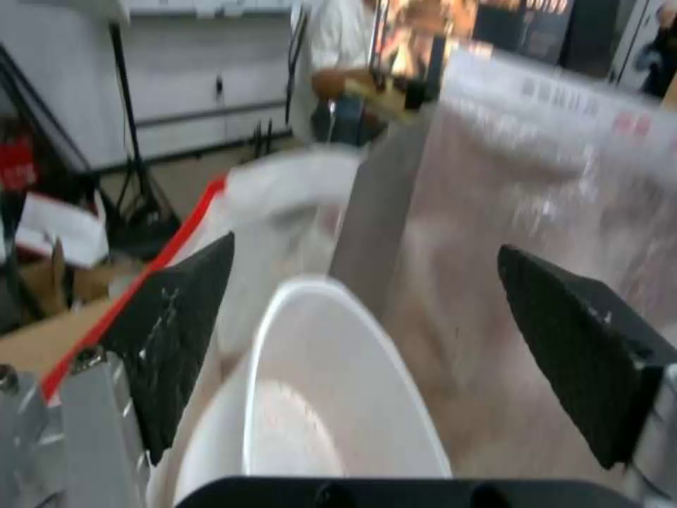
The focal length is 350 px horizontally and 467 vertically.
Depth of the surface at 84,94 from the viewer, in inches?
86.3 inches
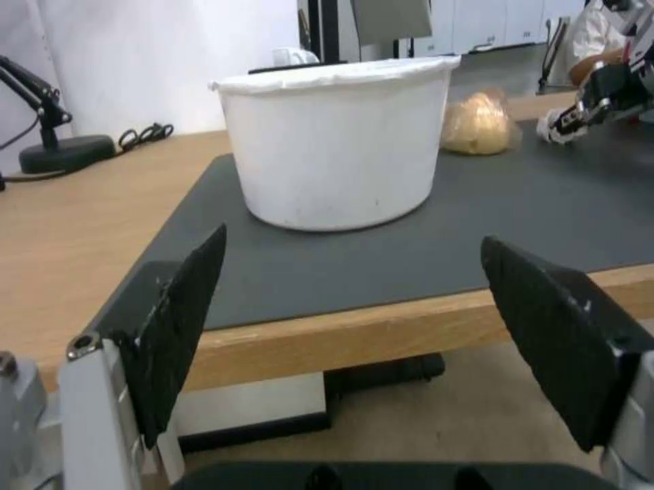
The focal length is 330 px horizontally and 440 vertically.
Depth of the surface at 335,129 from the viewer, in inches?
9.1 inches
